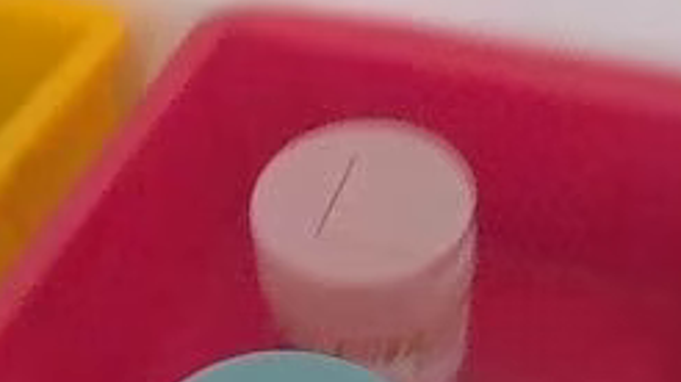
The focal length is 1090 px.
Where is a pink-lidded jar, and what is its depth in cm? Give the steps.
Position in the image: (361, 211)
Endpoints: (258, 268), (474, 268)
Apparent size = 474 - 258 = 216 px
Physical size ≈ 4.7 cm
Depth = focal length * physical size / apparent size = 1090 * 4.7 / 216 = 23.7 cm
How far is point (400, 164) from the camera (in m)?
0.246
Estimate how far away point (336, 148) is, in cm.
25.2
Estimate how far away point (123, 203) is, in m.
0.278
